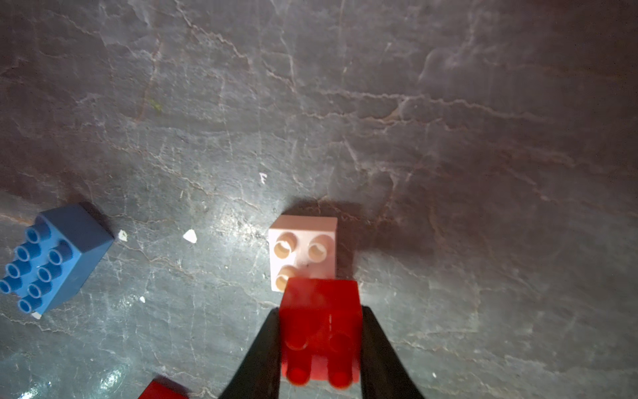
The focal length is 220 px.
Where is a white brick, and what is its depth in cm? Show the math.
Pixel: (303, 249)
Endpoints: (269, 252), (335, 254)
Apparent size = sqrt((335 - 269)^2 + (254 - 252)^2) = 66 px
Physical size ≈ 3.1 cm
Depth = focal length * physical size / apparent size = 220 * 3.1 / 66 = 10.3 cm
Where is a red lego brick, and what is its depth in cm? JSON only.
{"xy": [319, 301], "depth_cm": 8.9}
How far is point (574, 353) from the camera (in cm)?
11.7
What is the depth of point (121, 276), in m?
0.15
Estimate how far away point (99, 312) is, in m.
0.16
